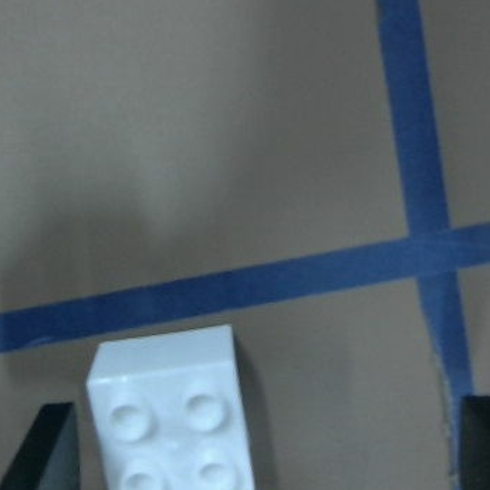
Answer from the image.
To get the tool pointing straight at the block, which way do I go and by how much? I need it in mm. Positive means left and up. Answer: [+22, +11]
